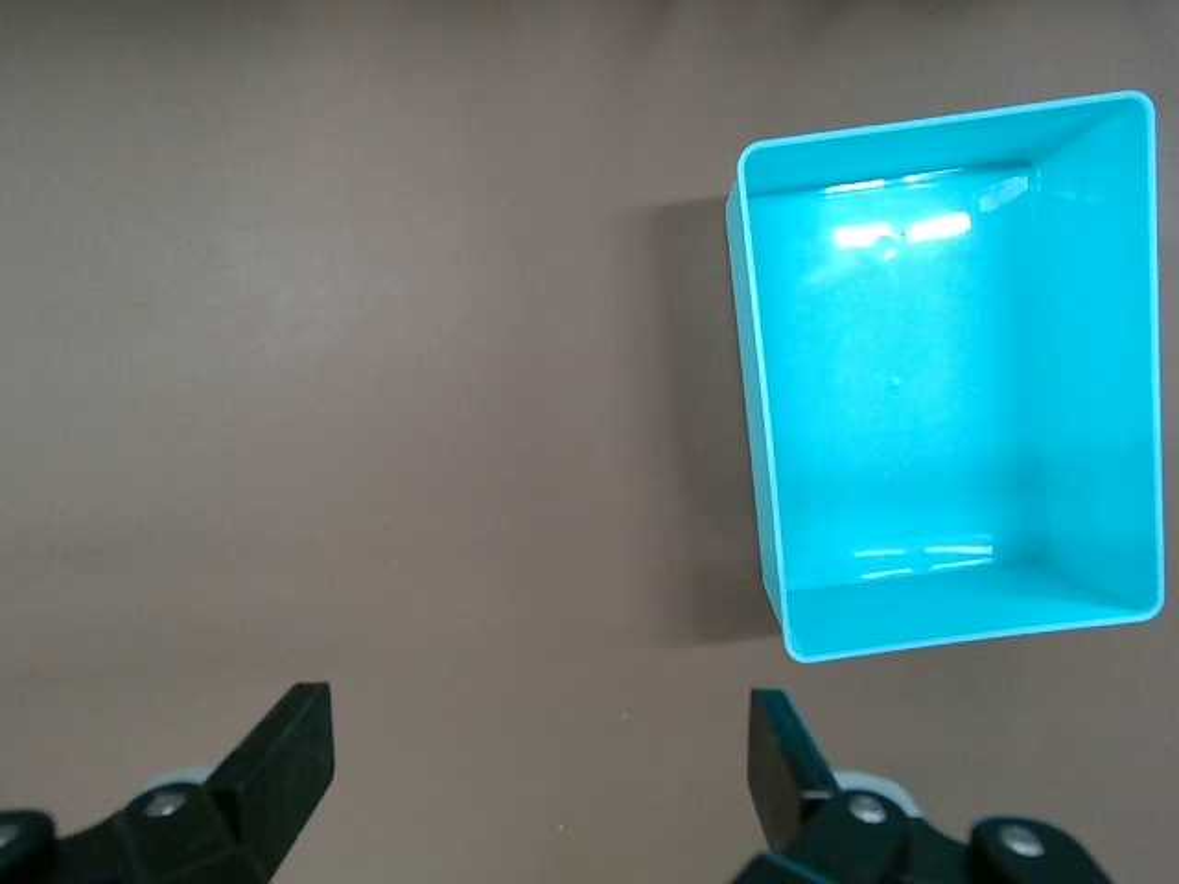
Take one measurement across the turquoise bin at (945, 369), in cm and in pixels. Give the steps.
Real size ≈ 31.7 cm
Edge pixels: (935, 119), (989, 638)
Size in the image = √((989 − 935)² + (638 − 119)²) = 522 px
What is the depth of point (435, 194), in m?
0.511
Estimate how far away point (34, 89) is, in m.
0.503
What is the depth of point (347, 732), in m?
0.567
